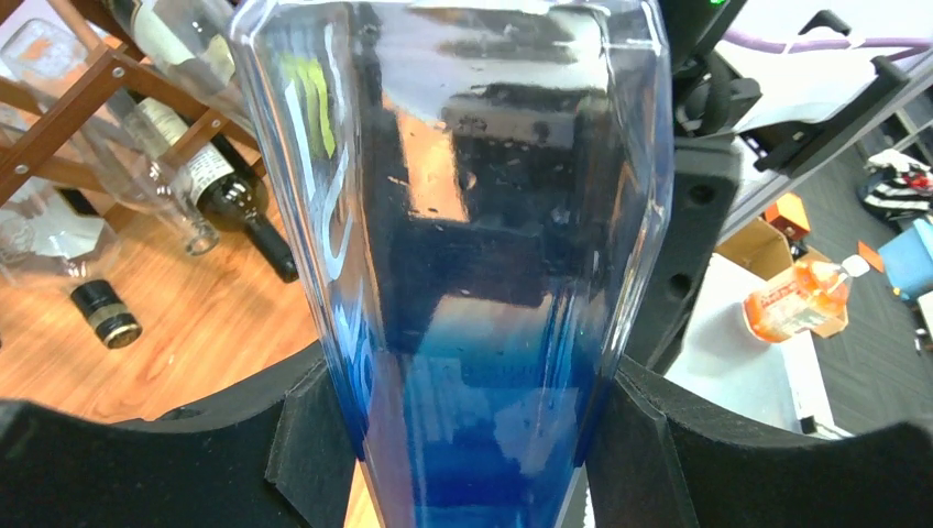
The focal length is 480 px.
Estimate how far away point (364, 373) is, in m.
0.093
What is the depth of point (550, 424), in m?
0.100
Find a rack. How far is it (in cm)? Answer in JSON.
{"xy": [114, 72], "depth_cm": 34.9}
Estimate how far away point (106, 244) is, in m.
0.420
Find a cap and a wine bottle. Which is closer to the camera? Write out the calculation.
Cap: pixel (105, 312), depth: about 38.8 cm
Wine bottle: pixel (228, 189), depth: about 45.7 cm
Depths: 38.8 < 45.7
Closer to the camera: cap
